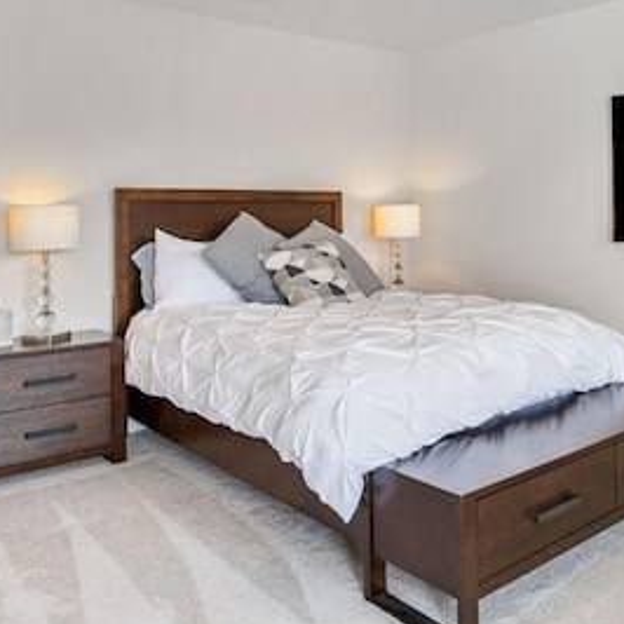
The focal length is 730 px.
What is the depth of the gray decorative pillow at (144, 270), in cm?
412.5
